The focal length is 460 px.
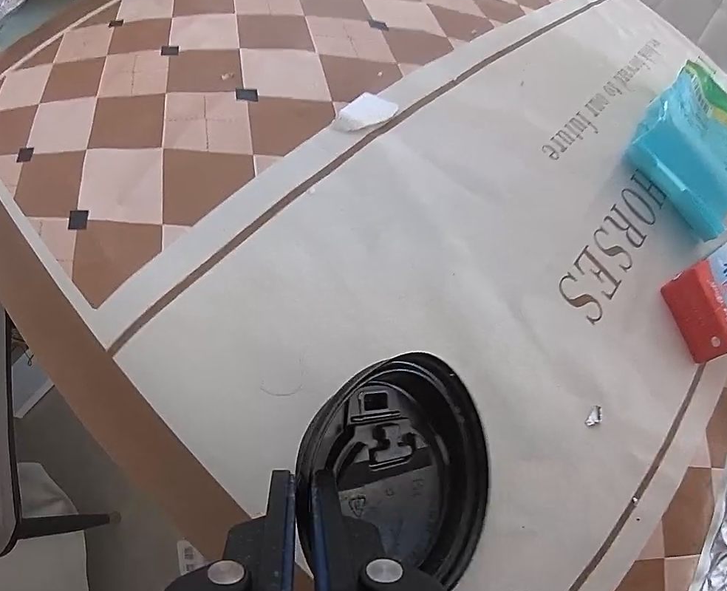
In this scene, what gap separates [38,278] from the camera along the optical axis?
18.1 centimetres

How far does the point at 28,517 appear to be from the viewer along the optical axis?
1.532 feet

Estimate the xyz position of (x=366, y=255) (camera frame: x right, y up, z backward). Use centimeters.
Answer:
(0.2, 1.8, -20.5)

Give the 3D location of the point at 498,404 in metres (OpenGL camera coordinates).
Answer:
(0.059, -0.045, -0.187)

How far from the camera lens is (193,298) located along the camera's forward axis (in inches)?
7.34

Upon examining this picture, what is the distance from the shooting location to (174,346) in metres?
0.177

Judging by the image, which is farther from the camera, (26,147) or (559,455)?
(26,147)

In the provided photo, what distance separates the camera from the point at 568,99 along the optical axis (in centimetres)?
27.9

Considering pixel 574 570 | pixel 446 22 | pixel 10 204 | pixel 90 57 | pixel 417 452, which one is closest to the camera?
pixel 417 452

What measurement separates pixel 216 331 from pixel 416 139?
147mm

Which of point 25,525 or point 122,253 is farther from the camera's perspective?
point 25,525

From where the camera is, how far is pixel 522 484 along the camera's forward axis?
0.573 ft

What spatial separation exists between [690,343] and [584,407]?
93 millimetres

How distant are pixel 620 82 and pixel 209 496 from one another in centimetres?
40.9

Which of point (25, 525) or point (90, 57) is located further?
point (25, 525)

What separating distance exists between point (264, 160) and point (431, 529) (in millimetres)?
183

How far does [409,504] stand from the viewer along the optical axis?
128 millimetres

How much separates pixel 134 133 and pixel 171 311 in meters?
0.116

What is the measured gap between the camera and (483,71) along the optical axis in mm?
275

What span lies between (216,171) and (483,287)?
0.465ft

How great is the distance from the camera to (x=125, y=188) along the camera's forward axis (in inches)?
8.10

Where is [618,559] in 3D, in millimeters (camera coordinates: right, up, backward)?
(128, -118, -165)

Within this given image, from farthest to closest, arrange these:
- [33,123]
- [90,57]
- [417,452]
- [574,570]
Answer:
[90,57]
[33,123]
[574,570]
[417,452]
